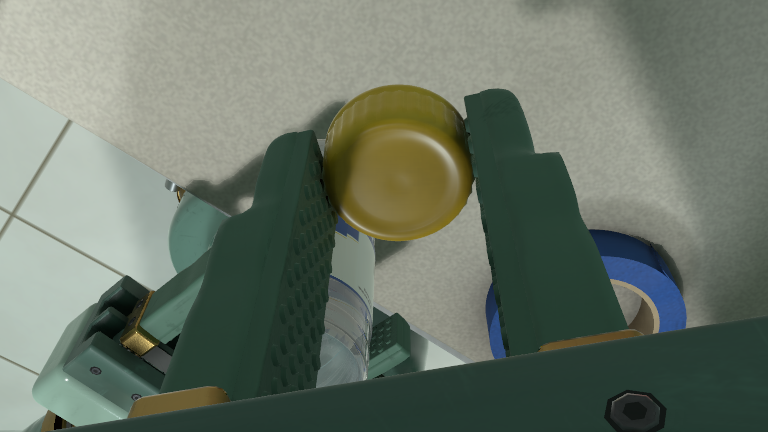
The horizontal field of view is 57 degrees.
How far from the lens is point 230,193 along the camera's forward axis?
0.391m

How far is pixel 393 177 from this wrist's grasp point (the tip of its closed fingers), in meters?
0.012

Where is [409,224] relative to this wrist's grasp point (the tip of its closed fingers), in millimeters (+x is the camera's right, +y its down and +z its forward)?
(2, 15, -4)

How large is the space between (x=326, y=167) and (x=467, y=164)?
2.8 cm

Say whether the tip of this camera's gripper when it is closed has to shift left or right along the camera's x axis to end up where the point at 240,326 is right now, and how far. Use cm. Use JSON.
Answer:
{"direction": "left", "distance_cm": 2.3}

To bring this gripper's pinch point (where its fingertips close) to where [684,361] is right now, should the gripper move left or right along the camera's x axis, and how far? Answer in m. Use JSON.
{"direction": "right", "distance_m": 0.023}

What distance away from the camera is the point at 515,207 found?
106mm

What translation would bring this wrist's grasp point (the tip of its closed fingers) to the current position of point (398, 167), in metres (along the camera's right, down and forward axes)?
(0.000, 0.004, -0.012)

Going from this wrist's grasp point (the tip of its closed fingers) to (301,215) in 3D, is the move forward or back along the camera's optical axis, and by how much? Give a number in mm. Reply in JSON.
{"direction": "back", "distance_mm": 28}

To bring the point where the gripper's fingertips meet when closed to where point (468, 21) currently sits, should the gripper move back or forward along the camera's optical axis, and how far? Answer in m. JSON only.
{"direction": "forward", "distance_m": 0.182}

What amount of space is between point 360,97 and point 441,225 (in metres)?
0.031

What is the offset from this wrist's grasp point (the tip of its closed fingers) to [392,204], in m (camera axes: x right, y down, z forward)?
(-0.001, 0.011, -0.007)

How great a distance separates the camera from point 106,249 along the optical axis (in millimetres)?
1445

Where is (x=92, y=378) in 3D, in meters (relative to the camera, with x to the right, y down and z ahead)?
(-0.119, 0.066, 0.289)

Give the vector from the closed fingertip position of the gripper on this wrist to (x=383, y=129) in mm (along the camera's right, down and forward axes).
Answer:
(-3, -3, -17)

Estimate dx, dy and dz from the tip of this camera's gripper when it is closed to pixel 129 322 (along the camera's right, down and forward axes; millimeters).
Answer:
(-109, 58, 143)

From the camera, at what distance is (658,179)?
1.248 ft

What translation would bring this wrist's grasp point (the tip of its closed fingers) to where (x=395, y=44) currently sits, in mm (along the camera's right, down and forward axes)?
(3, -69, 189)

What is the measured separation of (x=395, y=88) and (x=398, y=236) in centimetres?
3.1

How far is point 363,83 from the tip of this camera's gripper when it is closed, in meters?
0.208
